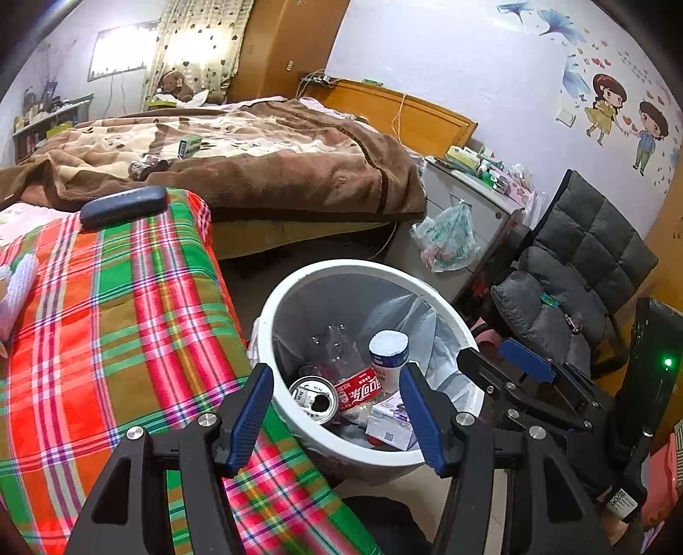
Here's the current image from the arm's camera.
What depth would a depth sensor at the camera report for the plastic bag seen at 448,238? [inches] Number only. -> 34.6
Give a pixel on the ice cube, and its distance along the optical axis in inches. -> not found
From the camera, how far is point 285,314? [inches] Number only. -> 10.4
Please report the distance between the lens and the white-and-blue tub. [inches] Number only. -> 11.5
Estimate depth: point 492,181. [inches] Number only. -> 34.1
At which pixel can you see a white trash bin, and how far away, in inches? -> 341,266, 12.3 inches
